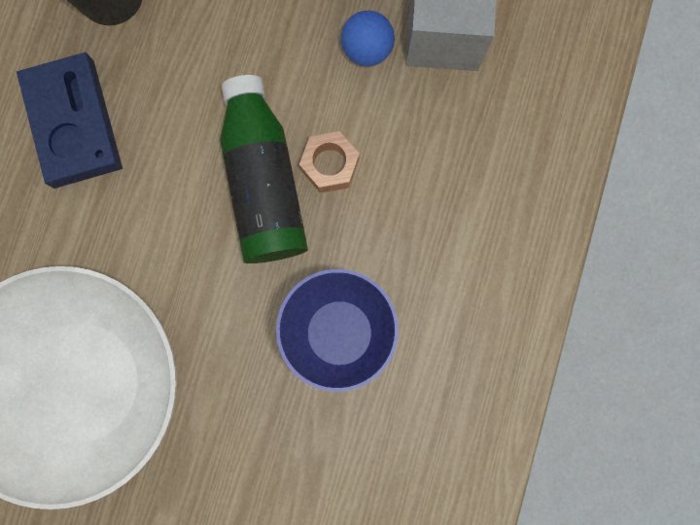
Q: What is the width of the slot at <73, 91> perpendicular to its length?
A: around 9mm
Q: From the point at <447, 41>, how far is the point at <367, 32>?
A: around 58mm
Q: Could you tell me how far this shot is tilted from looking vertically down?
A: around 7 deg
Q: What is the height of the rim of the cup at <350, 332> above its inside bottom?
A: around 92mm
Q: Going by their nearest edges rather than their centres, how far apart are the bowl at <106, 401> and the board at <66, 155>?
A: around 70mm
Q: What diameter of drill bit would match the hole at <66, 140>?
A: around 27mm
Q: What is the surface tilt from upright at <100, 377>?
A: around 90 deg
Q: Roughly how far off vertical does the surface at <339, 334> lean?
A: around 90 deg
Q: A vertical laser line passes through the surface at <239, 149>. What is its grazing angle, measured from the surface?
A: around 67 deg
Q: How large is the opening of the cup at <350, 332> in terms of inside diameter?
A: around 70mm
